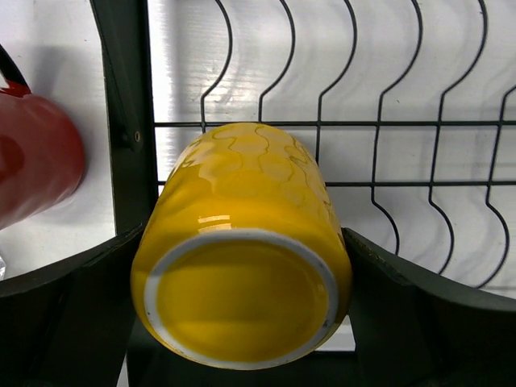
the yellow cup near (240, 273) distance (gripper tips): 5.3cm.
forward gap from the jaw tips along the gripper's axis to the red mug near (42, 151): 5.3cm.
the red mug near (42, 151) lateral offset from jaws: Left: 12.0cm.
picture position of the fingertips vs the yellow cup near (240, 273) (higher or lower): Higher.
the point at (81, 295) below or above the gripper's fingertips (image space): Below.
